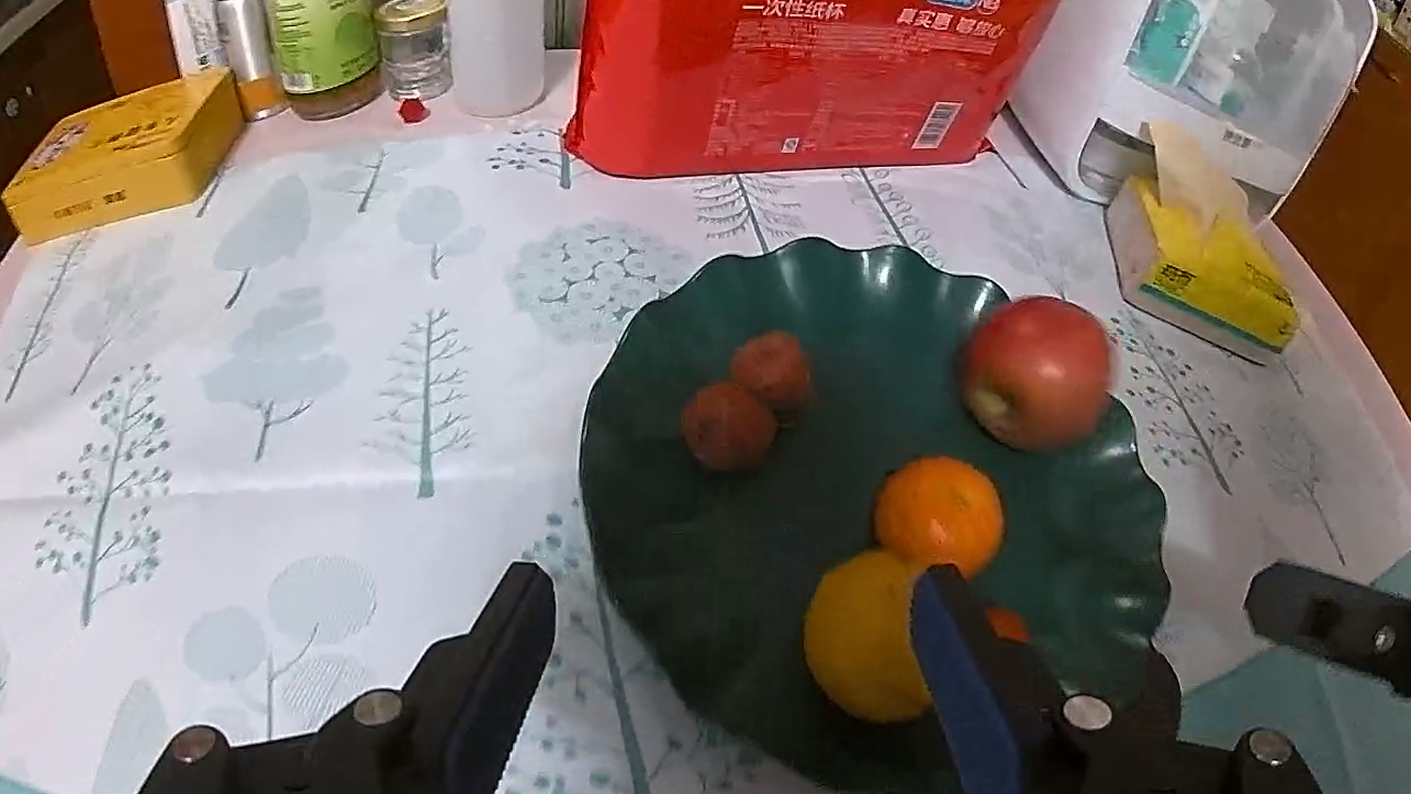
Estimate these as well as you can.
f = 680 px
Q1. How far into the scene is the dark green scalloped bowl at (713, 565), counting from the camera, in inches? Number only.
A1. 9.0

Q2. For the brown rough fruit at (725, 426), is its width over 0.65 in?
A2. yep

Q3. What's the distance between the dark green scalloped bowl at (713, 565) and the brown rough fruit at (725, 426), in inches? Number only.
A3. 1.9

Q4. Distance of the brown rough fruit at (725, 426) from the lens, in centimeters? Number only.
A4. 23.9

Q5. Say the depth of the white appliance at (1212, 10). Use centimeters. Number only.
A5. 35.6

